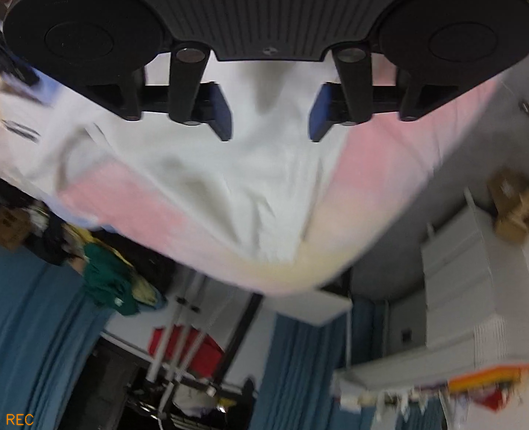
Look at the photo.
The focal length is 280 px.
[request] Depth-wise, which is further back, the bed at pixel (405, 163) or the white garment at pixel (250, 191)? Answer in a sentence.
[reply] It's the white garment.
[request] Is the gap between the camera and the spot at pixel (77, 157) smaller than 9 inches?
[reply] no
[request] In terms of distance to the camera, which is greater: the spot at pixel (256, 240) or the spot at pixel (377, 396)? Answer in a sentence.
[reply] The spot at pixel (377, 396) lies farther out.
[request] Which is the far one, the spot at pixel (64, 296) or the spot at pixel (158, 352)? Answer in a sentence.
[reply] The spot at pixel (64, 296) is further.
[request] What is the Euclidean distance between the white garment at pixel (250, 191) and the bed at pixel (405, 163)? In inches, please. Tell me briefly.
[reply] Estimated: 8.5 inches.
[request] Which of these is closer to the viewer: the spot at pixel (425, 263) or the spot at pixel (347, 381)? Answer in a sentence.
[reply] The spot at pixel (425, 263) is in front.
